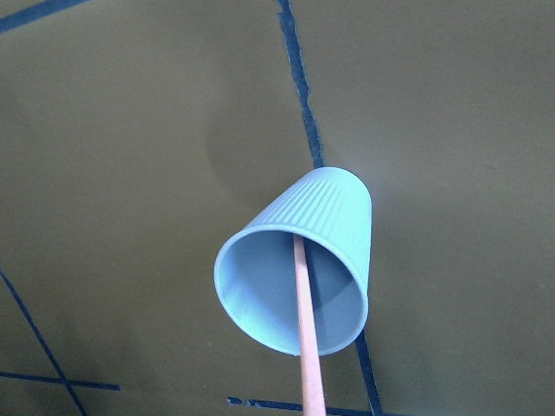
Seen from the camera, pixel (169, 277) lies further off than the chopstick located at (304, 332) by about 23.4 centimeters.
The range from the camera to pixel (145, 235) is 39.6 centimeters.
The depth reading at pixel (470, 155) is 27.2 centimeters.
